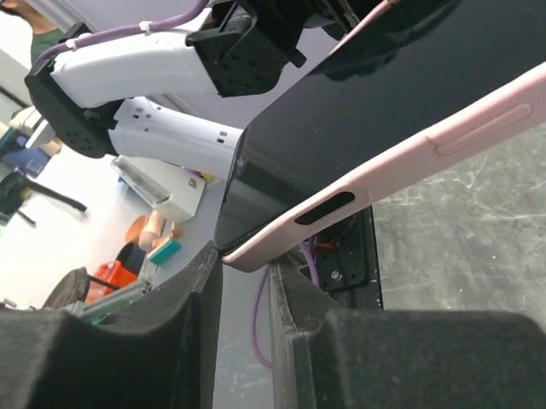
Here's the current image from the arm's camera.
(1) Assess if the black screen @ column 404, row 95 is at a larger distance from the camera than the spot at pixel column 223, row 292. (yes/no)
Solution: No
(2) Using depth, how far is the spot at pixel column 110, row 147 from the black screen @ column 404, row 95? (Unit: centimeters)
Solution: 40.4 centimeters
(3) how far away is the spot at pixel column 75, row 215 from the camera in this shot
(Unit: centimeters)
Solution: 253.0 centimeters
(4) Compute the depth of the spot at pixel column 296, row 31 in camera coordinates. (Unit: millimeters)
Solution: 265 millimeters
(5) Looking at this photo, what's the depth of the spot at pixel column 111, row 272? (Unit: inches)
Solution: 88.0 inches
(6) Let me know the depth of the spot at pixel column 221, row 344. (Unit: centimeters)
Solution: 53.1 centimeters
